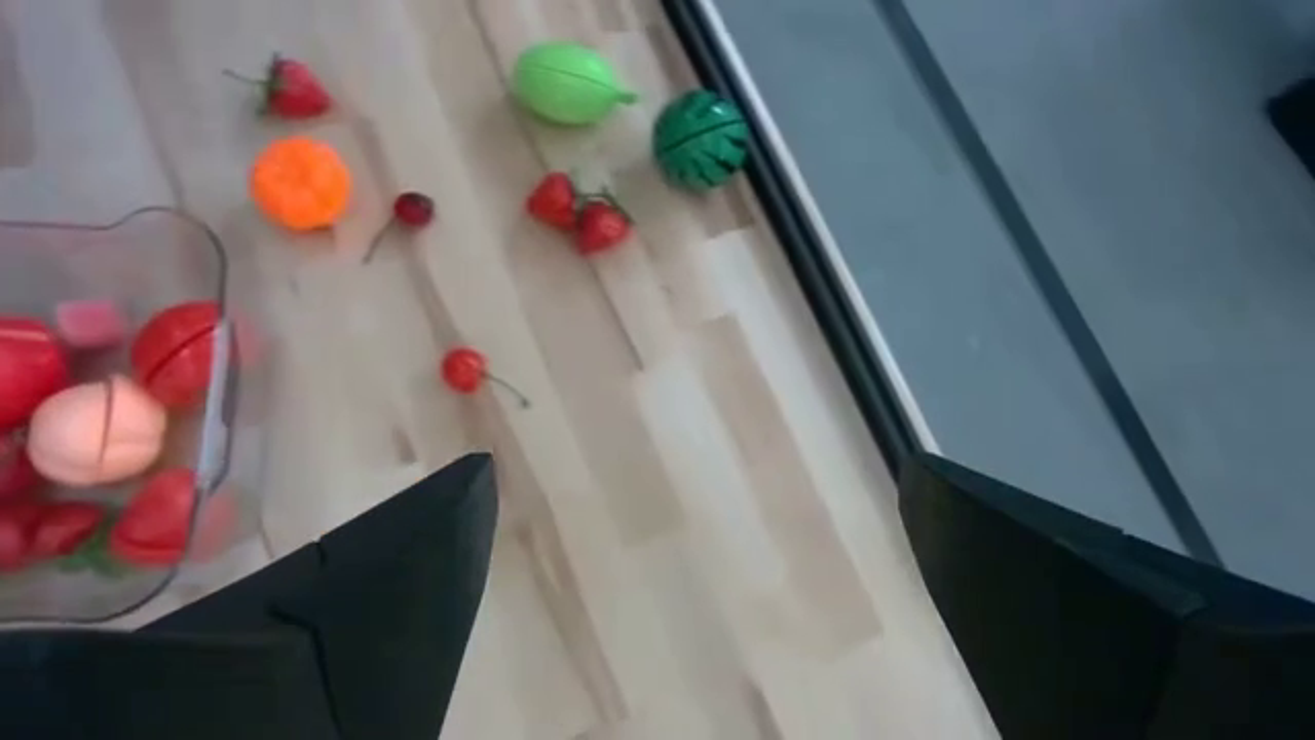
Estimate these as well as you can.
Measured horizontally, which is nearer the right border of the photo: the red apple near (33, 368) or the cherry near (467, 373)? Answer: The cherry
If a tool sweeps the dark green melon leftward in the camera image, does the dark green melon get closer to the red apple? Answer: Yes
Suppose the dark green melon is centered in the frame; which way should the camera turn to center the cherry near (467, 373) instead, left or right? Answer: Left
